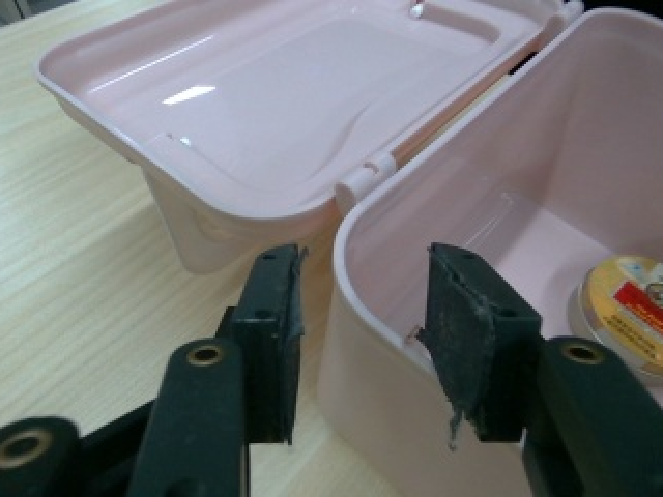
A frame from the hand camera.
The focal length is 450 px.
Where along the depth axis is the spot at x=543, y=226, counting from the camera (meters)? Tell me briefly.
0.295 m.
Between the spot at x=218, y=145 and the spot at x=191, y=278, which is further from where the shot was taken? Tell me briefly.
The spot at x=191, y=278 is further away.
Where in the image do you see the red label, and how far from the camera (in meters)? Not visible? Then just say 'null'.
x=651, y=313, 0.238 m
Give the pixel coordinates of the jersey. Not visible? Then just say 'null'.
null
